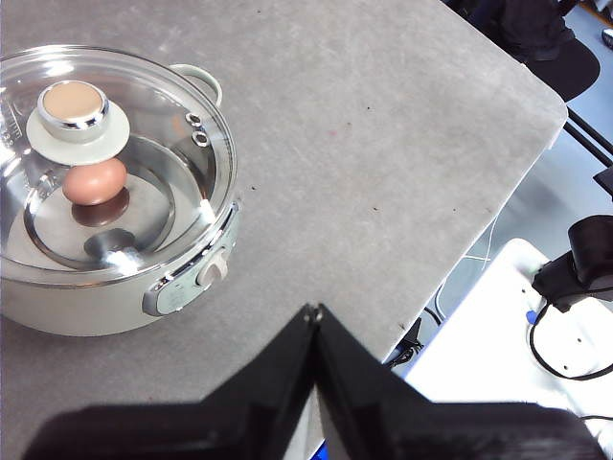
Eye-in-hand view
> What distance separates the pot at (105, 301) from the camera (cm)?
33.4 centimetres
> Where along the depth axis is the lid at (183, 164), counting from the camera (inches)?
18.4 inches
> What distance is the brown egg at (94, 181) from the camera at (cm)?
39.6 centimetres
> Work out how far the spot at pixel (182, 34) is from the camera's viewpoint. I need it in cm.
63.7 centimetres
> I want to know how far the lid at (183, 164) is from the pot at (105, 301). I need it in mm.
183 millimetres
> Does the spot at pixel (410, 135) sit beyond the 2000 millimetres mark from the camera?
no
